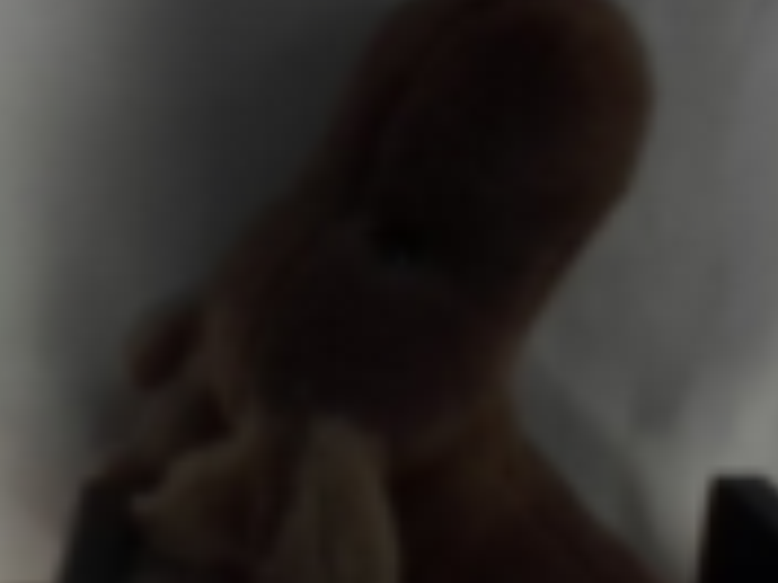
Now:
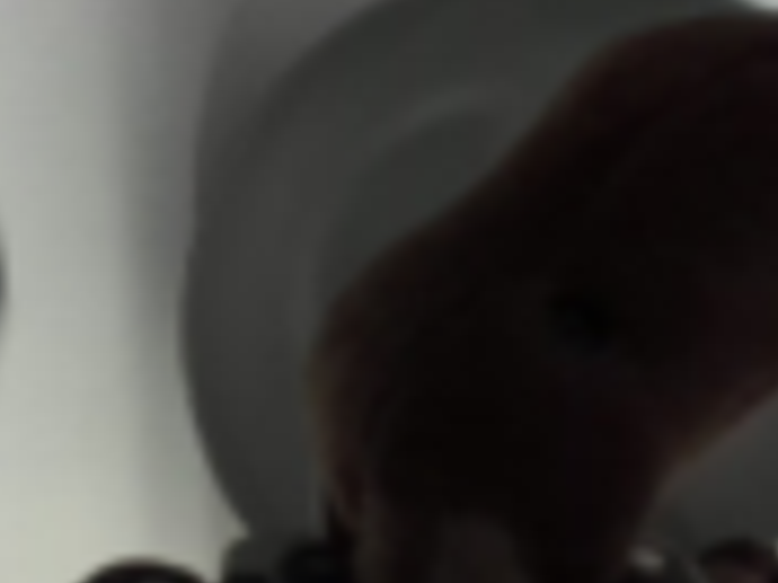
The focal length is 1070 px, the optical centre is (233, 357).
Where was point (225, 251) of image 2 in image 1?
out of view
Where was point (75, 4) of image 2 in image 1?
out of view
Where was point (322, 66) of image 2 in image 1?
out of view
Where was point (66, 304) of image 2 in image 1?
out of view
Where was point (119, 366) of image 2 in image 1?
out of view
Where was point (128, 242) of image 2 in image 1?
out of view
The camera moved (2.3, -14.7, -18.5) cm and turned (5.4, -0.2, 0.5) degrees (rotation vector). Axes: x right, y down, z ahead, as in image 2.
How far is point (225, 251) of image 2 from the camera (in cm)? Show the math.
In image 1: out of view, so can't triangulate
Depth ≈ 31.6 cm
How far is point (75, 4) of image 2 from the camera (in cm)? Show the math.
In image 1: out of view, so can't triangulate
Depth ≈ 30.8 cm
